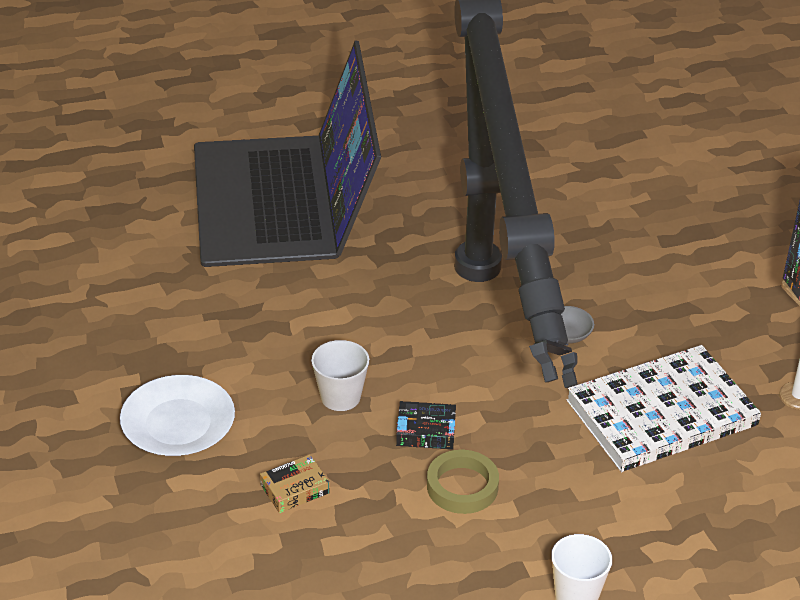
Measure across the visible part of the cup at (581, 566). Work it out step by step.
True size: about 7.8 cm
Edge pixels: (553, 566), (610, 566)
Apparent size = 610 - 553 = 57 px
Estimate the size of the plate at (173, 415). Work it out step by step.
True size: about 17.0 cm
Edge pixels: (120, 415), (233, 415)
Apparent size = 233 - 120 = 113 px
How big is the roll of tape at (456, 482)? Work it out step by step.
True size: about 10.3 cm
Edge pixels: (427, 482), (498, 482)
Apparent size = 498 - 427 = 71 px
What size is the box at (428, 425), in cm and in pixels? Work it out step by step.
True size: about 8.4 cm
Edge pixels: (398, 423), (454, 427)
Apparent size = sqrt((454 - 398)^2 + (427 - 423)^2) = 56 px
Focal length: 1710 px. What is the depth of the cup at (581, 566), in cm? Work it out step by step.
Distance = focal length * true size / apparent size = 1710 * 7.8 / 57 = 234.0 cm
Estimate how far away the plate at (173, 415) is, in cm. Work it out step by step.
Distance = focal length * true size / apparent size = 1710 * 17.0 / 113 = 257.3 cm
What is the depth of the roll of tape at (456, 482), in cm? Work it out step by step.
Distance = focal length * true size / apparent size = 1710 * 10.3 / 71 = 248.1 cm
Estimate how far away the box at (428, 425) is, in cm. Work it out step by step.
Distance = focal length * true size / apparent size = 1710 * 8.4 / 56 = 256.5 cm
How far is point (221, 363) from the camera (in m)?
2.69
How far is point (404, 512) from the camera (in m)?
2.46
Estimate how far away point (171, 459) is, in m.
2.53
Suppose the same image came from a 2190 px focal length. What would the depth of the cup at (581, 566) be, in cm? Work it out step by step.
Distance = focal length * true size / apparent size = 2190 * 7.8 / 57 = 299.7 cm
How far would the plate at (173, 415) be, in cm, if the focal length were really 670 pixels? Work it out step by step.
Distance = focal length * true size / apparent size = 670 * 17.0 / 113 = 100.8 cm
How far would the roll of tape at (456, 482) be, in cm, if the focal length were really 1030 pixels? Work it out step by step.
Distance = focal length * true size / apparent size = 1030 * 10.3 / 71 = 149.4 cm
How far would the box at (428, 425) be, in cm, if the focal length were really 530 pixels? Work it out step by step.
Distance = focal length * true size / apparent size = 530 * 8.4 / 56 = 79.5 cm
